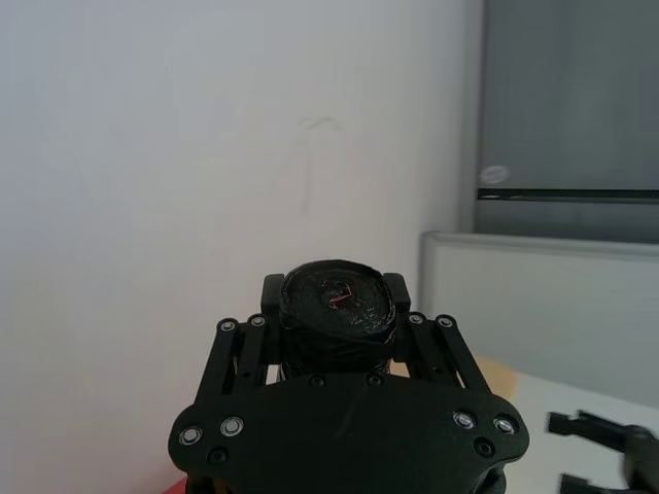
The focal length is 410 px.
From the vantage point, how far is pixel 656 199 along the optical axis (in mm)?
1031

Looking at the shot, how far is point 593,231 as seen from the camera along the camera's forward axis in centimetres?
111.7

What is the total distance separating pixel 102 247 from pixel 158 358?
0.132 meters

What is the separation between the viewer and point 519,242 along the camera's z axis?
3.007ft

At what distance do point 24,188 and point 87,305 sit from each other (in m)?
0.108

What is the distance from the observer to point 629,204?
41.98 inches

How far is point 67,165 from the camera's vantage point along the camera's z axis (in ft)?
1.072

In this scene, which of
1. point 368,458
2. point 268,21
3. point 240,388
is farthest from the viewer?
point 268,21

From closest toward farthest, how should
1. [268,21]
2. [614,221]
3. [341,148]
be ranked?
[268,21], [341,148], [614,221]

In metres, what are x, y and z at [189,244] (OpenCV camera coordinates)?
(-0.150, -0.005, 0.439)

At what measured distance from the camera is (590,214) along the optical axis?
3.664ft

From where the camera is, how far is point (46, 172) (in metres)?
0.316

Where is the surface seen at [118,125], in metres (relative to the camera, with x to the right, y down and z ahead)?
(-0.186, -0.110, 0.358)

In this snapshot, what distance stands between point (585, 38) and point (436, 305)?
82.0cm

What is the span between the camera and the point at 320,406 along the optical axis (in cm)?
11.5

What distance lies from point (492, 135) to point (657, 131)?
0.398 meters

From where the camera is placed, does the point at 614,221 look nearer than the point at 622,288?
No

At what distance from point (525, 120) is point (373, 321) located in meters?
1.231

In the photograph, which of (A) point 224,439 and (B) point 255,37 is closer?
(A) point 224,439

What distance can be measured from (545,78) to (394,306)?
4.080 ft

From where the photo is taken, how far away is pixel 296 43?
1.786ft

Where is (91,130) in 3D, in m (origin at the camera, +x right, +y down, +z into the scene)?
(-0.200, -0.100, 0.339)

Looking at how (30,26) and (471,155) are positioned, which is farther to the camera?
(471,155)
